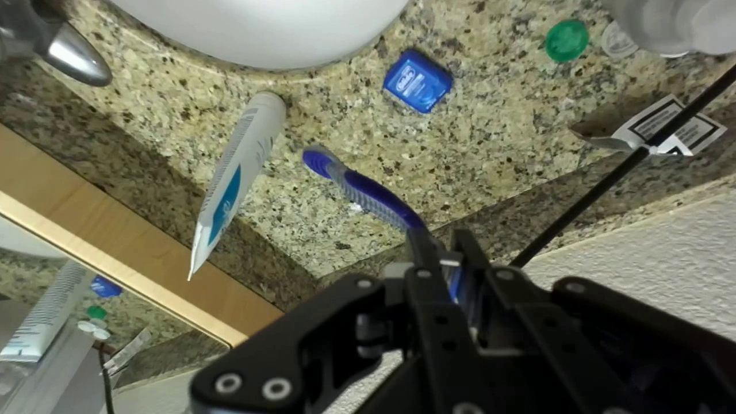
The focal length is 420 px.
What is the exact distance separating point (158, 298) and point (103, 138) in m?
0.18

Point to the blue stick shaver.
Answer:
[378,194]

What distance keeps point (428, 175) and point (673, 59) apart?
9.16 inches

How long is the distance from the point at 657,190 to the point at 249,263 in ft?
1.44

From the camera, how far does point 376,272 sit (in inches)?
21.25

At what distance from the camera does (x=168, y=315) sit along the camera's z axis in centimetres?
75.2

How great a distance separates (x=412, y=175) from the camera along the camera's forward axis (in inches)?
18.21

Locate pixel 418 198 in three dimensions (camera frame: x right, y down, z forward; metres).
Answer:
(0.058, -0.013, 0.484)

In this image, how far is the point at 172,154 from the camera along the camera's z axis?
0.49m

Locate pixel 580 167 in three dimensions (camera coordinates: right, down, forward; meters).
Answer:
(0.216, -0.043, 0.430)

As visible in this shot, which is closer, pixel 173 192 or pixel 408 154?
pixel 408 154

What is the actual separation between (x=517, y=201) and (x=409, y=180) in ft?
0.39

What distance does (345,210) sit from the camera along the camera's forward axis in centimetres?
51.3

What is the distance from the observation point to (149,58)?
40.4 cm

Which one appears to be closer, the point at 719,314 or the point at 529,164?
the point at 719,314

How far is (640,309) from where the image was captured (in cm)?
11.0

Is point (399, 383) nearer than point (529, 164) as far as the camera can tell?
Yes

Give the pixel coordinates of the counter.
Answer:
(488, 149)

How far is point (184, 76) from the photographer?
1.355 feet
